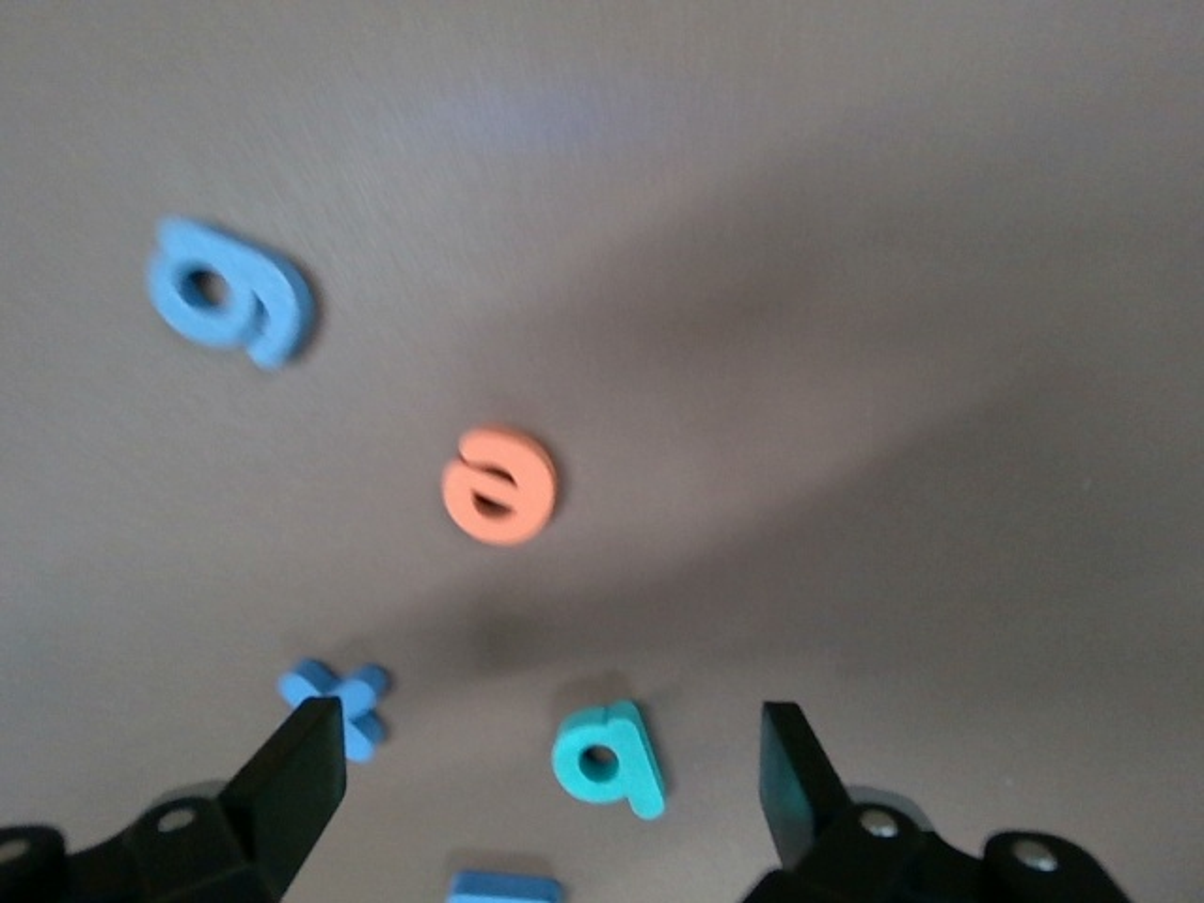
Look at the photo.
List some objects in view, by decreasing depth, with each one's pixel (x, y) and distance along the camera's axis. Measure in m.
- orange letter: [501, 490], 0.167 m
- blue letter: [268, 309], 0.157 m

